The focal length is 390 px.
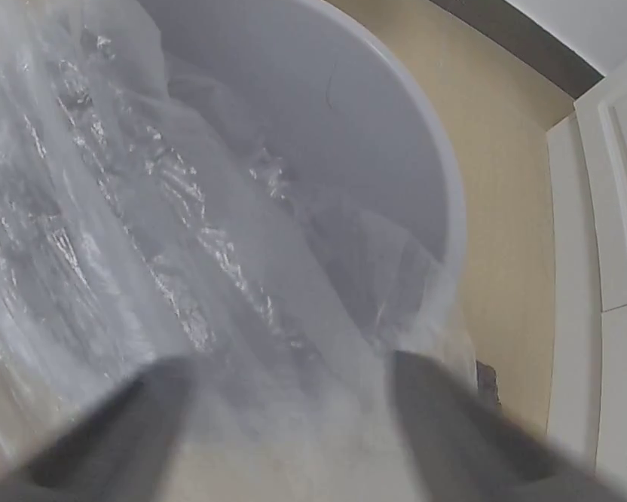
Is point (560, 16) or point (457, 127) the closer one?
point (457, 127)

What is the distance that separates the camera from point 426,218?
0.195 meters

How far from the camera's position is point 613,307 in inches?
16.91

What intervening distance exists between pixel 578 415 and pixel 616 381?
0.069 meters

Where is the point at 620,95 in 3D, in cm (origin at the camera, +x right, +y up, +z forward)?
(50.7, 22.1, 50.5)

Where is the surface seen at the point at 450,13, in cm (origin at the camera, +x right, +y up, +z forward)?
(30.8, 49.4, 71.4)

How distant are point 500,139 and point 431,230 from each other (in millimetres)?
536

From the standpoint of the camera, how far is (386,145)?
0.720ft

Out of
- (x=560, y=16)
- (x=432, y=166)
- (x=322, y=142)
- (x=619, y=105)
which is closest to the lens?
(x=432, y=166)

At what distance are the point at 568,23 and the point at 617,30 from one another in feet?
0.376

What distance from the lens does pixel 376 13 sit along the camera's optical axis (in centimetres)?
60.9

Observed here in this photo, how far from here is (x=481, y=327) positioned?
1.567 feet

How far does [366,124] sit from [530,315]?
43.2cm

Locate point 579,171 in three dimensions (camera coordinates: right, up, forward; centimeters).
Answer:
(44.7, 11.1, 57.3)

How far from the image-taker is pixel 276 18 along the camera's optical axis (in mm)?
199

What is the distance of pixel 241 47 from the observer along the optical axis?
8.33 inches

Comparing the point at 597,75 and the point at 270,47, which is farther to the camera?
the point at 597,75

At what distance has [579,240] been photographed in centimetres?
53.5

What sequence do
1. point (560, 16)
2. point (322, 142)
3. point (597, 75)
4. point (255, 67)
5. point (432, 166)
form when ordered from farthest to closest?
1. point (597, 75)
2. point (560, 16)
3. point (322, 142)
4. point (255, 67)
5. point (432, 166)

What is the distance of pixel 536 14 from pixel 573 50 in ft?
0.424

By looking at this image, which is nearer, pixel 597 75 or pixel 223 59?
pixel 223 59

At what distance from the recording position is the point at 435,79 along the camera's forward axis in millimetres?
608

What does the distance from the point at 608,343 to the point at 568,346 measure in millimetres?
74
